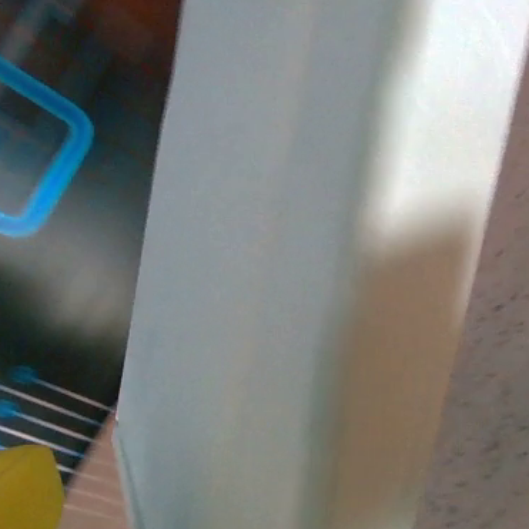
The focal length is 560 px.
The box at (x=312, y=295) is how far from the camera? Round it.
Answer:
The box at (x=312, y=295) has a depth from the camera of 0.07 meters.
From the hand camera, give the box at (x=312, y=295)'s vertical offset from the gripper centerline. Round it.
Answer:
The gripper's vertical error to the box at (x=312, y=295), expressed in its own frame, is 0.04 meters up.
